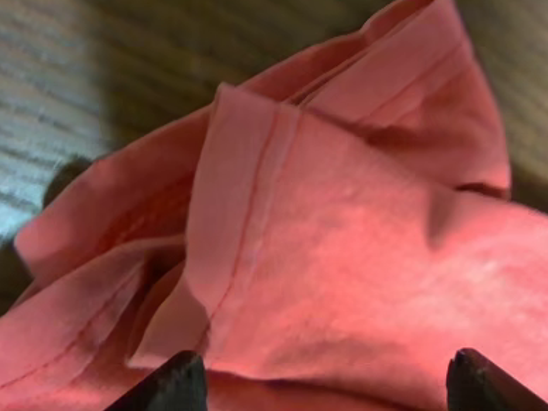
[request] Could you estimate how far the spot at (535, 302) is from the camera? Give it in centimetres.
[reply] 13.8cm
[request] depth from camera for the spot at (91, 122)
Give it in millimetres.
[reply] 106mm
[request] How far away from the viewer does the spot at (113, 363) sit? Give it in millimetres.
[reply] 114mm
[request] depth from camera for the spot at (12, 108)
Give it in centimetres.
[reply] 10.2cm
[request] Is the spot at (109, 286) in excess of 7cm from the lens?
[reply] yes
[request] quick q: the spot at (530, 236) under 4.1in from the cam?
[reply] no
